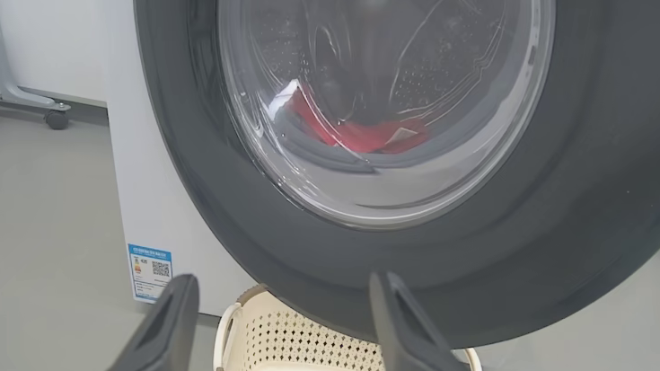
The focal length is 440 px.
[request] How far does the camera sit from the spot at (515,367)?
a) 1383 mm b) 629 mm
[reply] b)
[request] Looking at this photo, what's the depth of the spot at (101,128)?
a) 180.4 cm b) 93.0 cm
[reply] b)
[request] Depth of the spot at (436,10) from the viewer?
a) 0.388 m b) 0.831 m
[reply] a)
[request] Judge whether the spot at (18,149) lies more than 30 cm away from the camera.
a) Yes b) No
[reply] a)
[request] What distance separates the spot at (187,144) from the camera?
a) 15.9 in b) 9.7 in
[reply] a)
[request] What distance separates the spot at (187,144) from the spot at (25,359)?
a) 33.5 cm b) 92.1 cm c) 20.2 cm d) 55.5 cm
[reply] a)
